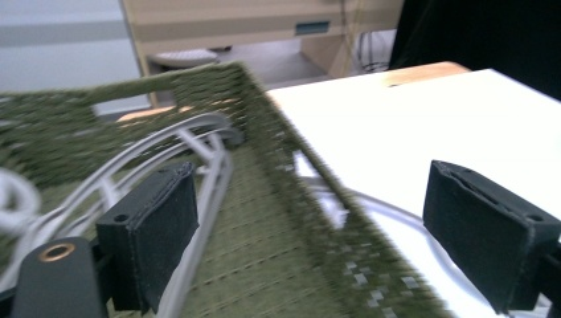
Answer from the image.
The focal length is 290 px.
Judging by depth only, is the basket wall at 291,179 nearer to the viewer than the spot at 380,280?
(a) Yes
(b) No
b
What distance is the spot at 371,68 from the camera at?
(a) 2952 millimetres
(b) 1902 millimetres
b
Is the spot at 105,96 nearer than 500 millimetres to the camera or not?
(a) Yes
(b) No
a
How far into the scene is the spot at 177,143, counting from the camera?
(a) 177 millimetres
(b) 351 millimetres
b
The spot at 424,251 vs the spot at 138,276: is the first one nearer the camera?
(a) Yes
(b) No
b
